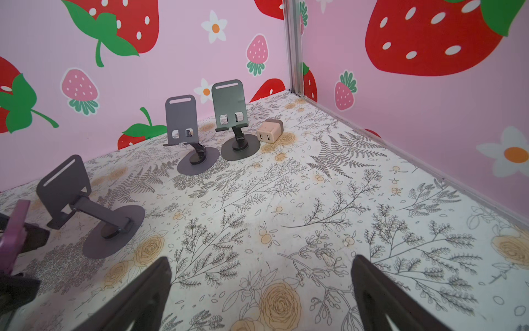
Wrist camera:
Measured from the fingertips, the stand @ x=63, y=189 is 27.1 centimetres away.
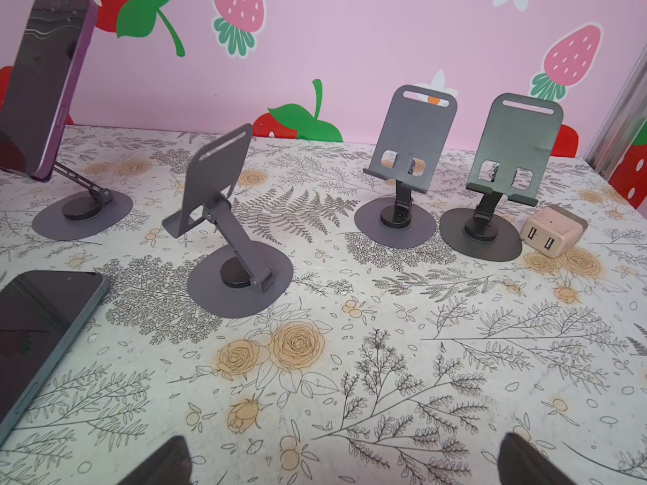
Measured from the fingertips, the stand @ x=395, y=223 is 25.5 centimetres away.
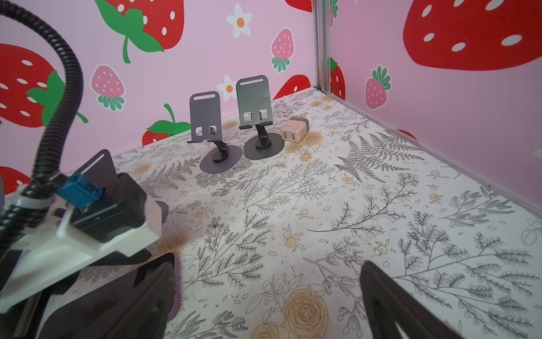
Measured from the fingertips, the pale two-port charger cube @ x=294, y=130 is 28.4 centimetres away.
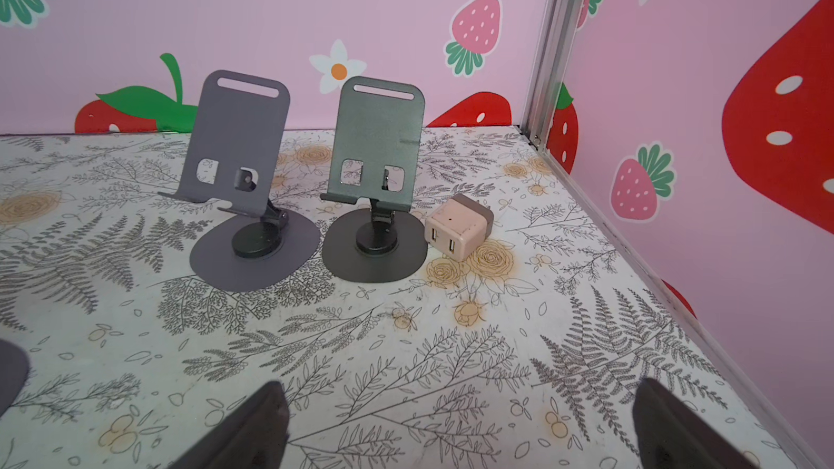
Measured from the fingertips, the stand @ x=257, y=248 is 22.4 centimetres away.
